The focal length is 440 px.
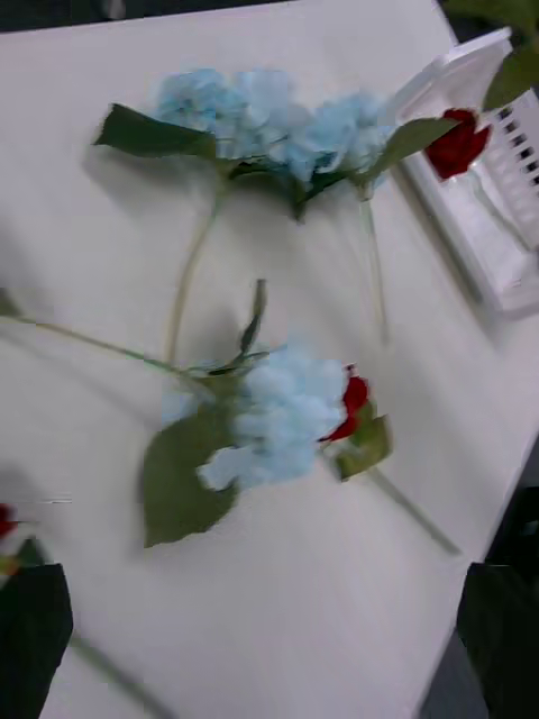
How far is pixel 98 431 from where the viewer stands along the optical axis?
33.0 centimetres

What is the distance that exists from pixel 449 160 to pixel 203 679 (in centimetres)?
70.6

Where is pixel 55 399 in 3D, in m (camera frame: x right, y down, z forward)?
(-0.154, 0.029, 0.318)

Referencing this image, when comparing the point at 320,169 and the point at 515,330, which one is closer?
the point at 320,169

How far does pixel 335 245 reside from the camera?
524 mm

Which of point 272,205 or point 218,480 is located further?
point 272,205

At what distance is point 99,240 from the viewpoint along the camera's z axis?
1.188ft

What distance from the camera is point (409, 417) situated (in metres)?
0.532

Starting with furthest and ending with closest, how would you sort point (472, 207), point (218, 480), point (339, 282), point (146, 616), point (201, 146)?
point (472, 207) > point (339, 282) > point (201, 146) > point (146, 616) > point (218, 480)

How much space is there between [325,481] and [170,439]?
0.565 feet

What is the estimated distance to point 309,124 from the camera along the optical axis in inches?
17.12

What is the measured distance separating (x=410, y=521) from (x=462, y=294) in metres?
0.352

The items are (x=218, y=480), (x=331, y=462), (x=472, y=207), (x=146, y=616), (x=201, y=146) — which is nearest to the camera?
(x=218, y=480)

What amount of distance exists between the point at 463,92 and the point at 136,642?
885mm

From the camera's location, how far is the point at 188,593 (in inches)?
13.42

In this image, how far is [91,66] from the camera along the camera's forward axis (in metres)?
0.392

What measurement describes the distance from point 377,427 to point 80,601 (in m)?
0.297

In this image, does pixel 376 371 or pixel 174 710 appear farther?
pixel 376 371

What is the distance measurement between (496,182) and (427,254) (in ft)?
0.947

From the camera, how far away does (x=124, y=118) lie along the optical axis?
0.368 metres

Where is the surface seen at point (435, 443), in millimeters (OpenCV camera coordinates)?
(210, 104, 549)

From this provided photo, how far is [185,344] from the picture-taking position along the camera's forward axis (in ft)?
1.266

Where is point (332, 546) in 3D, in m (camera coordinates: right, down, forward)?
(0.064, 0.182, 0.428)
